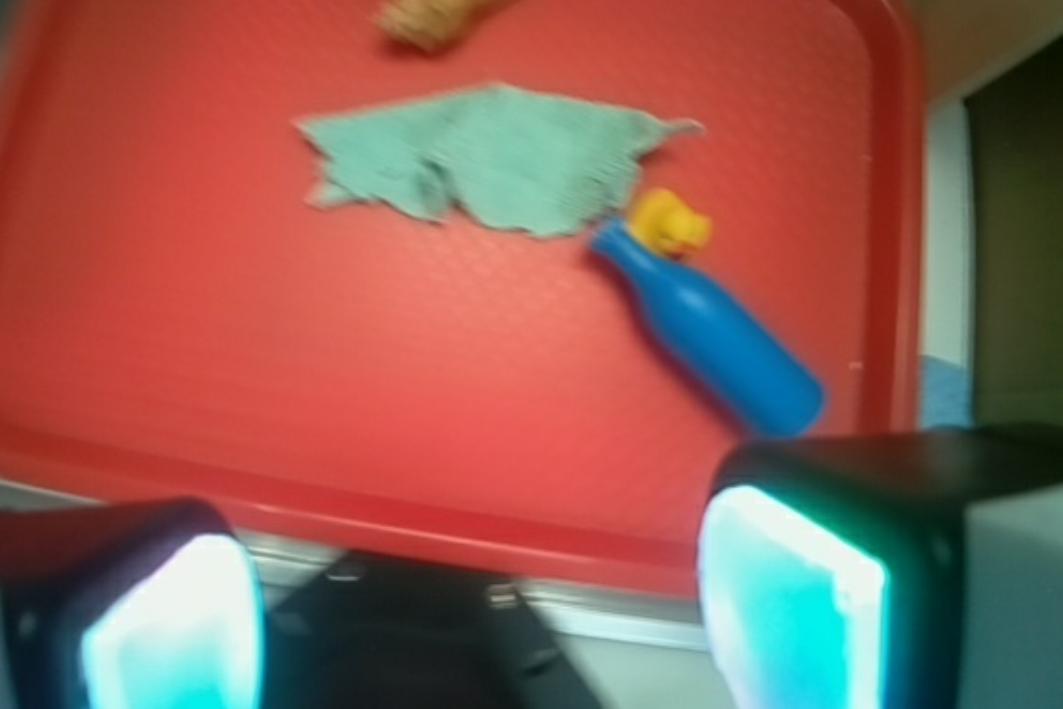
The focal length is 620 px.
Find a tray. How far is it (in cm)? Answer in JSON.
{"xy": [362, 376], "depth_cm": 25.8}
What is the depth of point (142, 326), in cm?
25.6
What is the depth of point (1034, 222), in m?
0.247
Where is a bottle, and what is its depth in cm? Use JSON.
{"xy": [713, 337], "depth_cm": 24.1}
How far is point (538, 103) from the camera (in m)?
0.274
